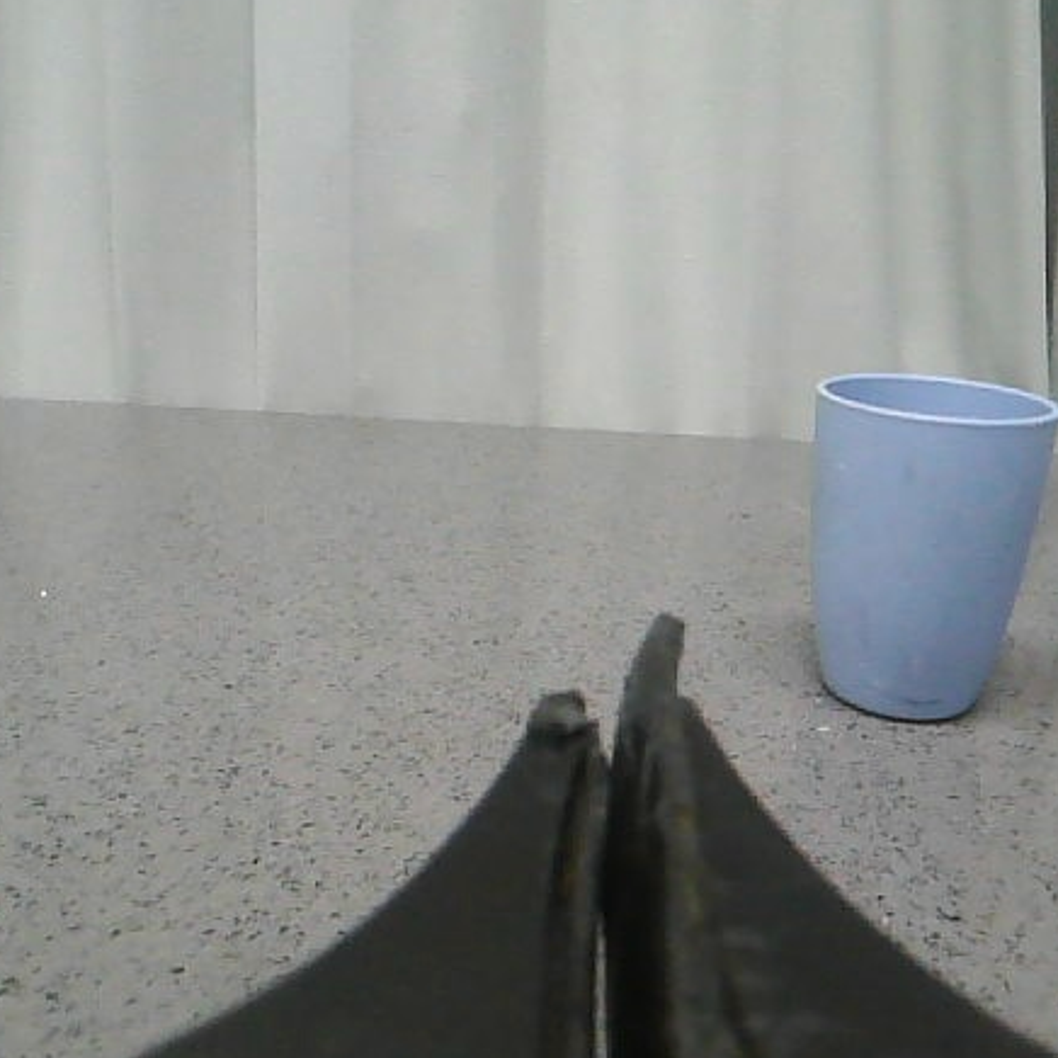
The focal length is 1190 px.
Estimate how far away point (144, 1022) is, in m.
0.25
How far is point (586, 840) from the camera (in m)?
0.10
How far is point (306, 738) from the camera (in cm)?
36.5
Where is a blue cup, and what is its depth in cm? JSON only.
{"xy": [930, 464], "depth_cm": 36.3}
